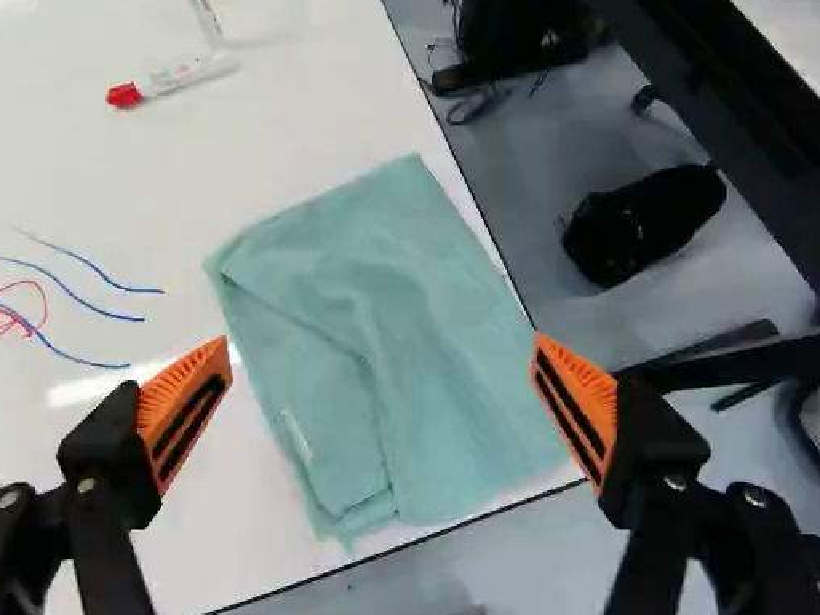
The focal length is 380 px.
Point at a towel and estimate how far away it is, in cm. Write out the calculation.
Position in the image: (370, 285)
Edges: (316, 194), (462, 514)
Span in the image = sqrt((462 - 316)^2 + (514 - 194)^2) = 352 px
Physical span ≈ 24.6 cm
Distance = focal length * physical span / span in the image = 380 * 24.6 / 352 = 26.6 cm
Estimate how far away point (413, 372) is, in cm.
25.4
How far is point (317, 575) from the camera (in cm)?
23.5
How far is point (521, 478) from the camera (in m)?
0.242
